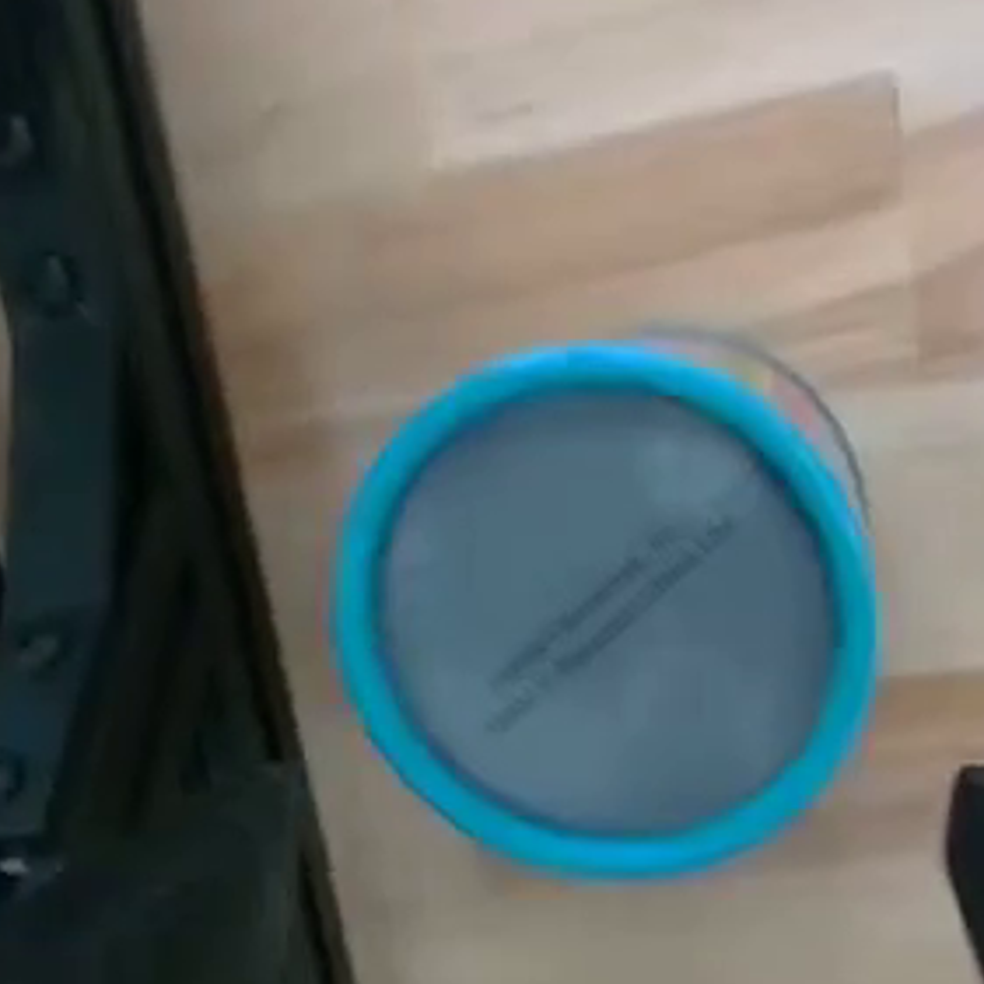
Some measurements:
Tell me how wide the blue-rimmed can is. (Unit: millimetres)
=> 65mm.
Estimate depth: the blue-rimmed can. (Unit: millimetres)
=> 134mm.
